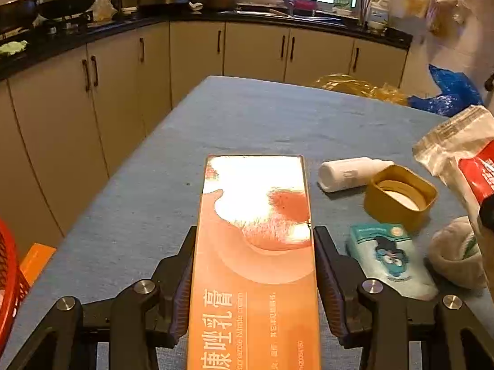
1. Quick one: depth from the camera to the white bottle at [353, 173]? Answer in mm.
Approximately 260 mm.
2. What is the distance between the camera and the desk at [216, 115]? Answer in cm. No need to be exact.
The depth is 39 cm.
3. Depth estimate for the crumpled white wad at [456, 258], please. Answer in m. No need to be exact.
It's about 0.17 m away.
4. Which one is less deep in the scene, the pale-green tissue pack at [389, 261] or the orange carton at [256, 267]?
Looks like the orange carton.
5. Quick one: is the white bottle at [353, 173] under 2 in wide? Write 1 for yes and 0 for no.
1
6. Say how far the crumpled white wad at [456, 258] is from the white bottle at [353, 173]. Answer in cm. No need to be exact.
Just about 13 cm.
